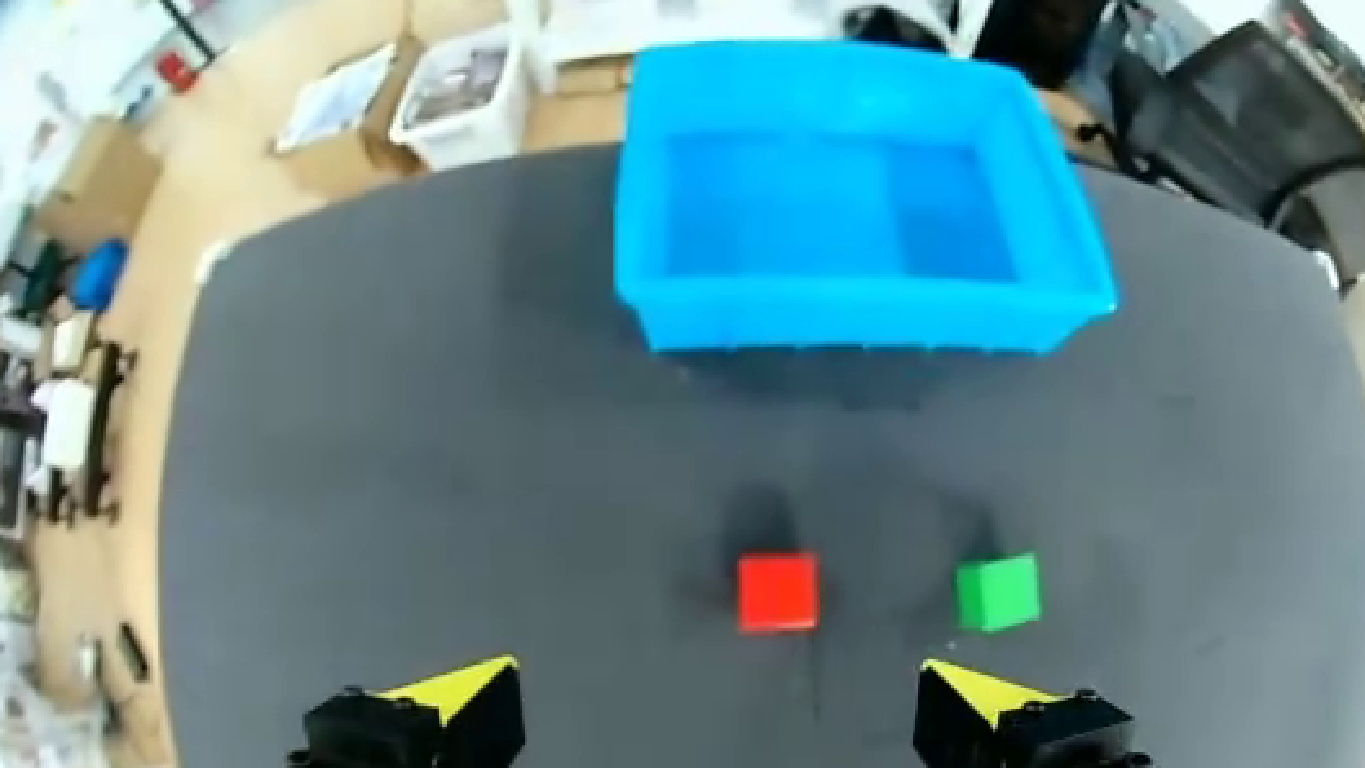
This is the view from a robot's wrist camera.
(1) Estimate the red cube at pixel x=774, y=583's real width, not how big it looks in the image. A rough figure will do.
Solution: The width across the red cube at pixel x=774, y=583 works out to 3 centimeters.
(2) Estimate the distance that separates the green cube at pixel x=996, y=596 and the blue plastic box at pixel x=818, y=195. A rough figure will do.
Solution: The distance of the green cube at pixel x=996, y=596 from the blue plastic box at pixel x=818, y=195 is about 23 centimeters.
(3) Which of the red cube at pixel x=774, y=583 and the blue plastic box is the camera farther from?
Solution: Of the two, the red cube at pixel x=774, y=583 and the blue plastic box, the farther is the blue plastic box.
